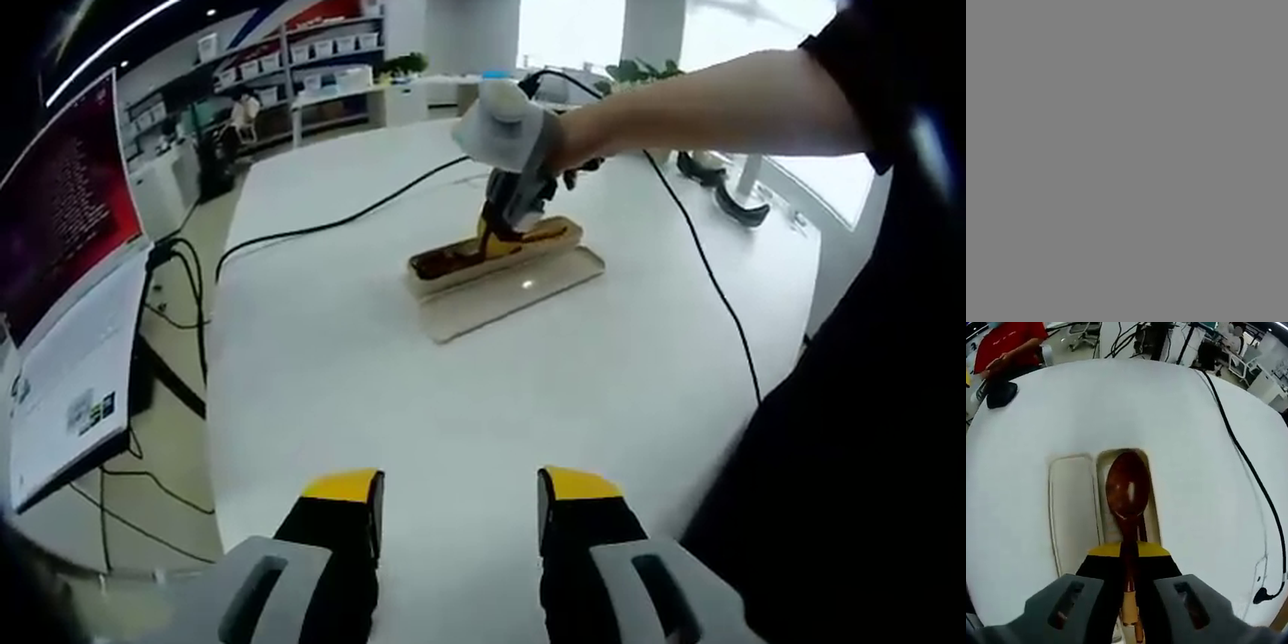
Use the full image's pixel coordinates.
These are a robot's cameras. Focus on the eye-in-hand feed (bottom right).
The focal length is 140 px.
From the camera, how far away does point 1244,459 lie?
17.9 centimetres

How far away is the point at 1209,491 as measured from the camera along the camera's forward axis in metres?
0.15

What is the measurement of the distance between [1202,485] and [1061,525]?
165mm

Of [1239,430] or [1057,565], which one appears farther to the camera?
[1239,430]

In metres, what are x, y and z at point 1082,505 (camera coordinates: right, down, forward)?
(-0.044, 0.023, 0.136)

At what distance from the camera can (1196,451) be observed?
0.17 metres

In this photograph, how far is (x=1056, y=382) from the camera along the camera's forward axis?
189 millimetres

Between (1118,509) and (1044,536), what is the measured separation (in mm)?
88

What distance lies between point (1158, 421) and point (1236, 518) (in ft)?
0.57

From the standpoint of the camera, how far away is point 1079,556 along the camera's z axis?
0.12 metres

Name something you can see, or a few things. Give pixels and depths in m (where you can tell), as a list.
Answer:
- cream cutlery case [1071, 516]: 0.133 m
- black cable [1257, 479]
- dark brown wooden spoon [1128, 498]: 0.125 m

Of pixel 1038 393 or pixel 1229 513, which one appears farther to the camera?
pixel 1038 393

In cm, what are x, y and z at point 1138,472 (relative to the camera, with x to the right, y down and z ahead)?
(1.1, -1.0, 12.9)

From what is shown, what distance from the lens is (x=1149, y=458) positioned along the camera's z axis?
0.524 ft

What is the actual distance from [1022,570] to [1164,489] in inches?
7.60

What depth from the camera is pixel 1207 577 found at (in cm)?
12.5

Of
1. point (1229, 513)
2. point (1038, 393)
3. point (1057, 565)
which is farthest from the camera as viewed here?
point (1038, 393)

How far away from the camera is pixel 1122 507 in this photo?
0.404 ft
